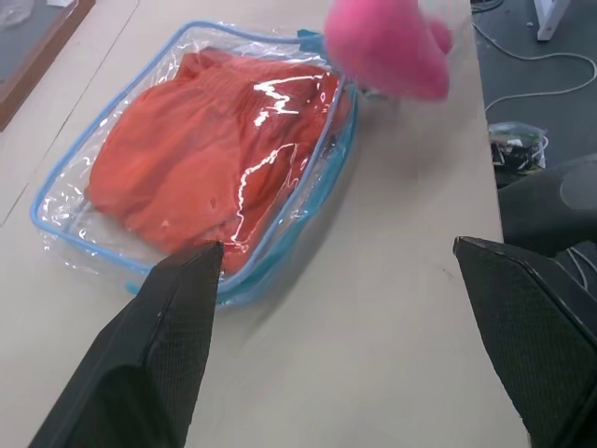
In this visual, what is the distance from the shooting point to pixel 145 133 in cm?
27.8

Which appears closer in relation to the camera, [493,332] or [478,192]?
[493,332]

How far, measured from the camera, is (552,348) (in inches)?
2.52

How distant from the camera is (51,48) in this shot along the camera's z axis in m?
0.469

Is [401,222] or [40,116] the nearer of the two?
[401,222]

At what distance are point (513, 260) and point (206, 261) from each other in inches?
2.67

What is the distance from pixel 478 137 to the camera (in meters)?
0.284

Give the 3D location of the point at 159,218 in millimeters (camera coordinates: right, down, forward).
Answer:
(-95, -4, 252)

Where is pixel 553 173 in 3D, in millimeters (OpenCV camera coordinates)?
(279, -57, 396)

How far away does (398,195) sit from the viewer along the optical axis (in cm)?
26.8

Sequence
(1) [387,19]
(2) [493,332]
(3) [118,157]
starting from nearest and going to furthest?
1. (2) [493,332]
2. (1) [387,19]
3. (3) [118,157]

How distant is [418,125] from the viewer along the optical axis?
29.6cm

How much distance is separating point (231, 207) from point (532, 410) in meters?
0.204

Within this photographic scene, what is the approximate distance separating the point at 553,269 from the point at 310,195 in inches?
7.42

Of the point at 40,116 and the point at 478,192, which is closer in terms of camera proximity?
the point at 478,192

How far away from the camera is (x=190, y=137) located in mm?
276

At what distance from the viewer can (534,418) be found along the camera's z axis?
0.225 ft

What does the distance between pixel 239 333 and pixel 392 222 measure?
5.04 inches

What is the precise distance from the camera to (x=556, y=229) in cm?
38.8

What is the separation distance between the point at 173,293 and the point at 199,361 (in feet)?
0.061

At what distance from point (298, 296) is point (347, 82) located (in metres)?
0.166

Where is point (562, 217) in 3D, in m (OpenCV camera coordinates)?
(0.276, -0.008, 0.378)

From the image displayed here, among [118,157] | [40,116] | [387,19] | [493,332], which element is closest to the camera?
[493,332]
